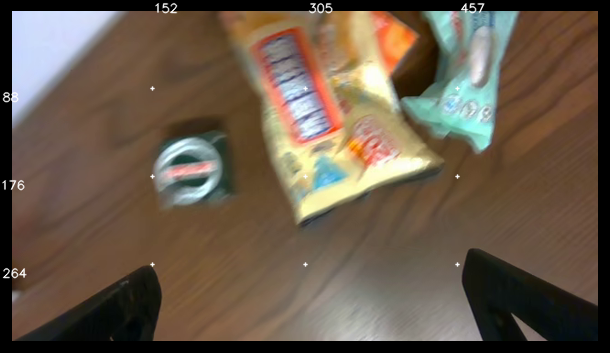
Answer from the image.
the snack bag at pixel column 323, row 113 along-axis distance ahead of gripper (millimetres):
159
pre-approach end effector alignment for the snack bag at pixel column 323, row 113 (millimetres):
right: 16, up: 18
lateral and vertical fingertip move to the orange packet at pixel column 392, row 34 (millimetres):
right: 73, up: 75
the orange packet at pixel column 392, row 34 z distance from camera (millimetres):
244
